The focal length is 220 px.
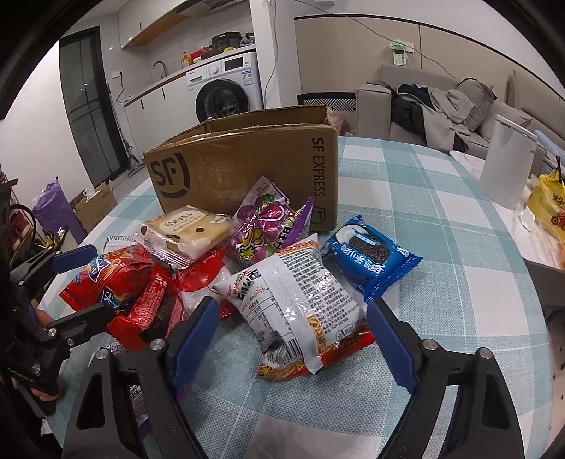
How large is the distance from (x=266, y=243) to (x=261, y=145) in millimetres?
89

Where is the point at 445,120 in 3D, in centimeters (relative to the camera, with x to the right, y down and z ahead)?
(103.5, -83.9, 101.4)

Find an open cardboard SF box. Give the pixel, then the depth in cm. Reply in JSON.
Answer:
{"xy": [247, 170], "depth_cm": 20.5}

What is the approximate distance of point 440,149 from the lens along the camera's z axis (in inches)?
40.63

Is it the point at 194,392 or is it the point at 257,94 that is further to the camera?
the point at 257,94

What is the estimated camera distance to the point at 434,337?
0.472 ft

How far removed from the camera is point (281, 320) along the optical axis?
0.402 feet

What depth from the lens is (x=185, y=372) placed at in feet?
0.206

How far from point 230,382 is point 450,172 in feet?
1.686

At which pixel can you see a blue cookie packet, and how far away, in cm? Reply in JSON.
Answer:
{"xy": [371, 254], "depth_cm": 18.1}

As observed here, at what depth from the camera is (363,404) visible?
11.8 centimetres

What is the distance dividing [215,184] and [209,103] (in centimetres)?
206.3

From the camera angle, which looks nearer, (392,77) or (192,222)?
(192,222)

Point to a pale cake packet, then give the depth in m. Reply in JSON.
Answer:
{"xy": [187, 230], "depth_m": 0.188}

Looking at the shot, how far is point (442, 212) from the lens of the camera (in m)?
0.260

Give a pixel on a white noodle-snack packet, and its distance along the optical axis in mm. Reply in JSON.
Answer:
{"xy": [300, 300], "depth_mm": 129}

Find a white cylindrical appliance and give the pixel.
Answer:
[509,162]

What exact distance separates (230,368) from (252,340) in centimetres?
3.1

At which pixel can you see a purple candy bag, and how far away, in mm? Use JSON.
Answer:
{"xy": [265, 226], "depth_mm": 184}

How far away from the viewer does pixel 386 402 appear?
0.115 metres

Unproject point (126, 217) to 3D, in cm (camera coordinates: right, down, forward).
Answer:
(-34.1, -5.5, 34.3)

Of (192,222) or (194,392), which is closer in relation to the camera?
(194,392)

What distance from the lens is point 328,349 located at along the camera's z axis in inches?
5.34
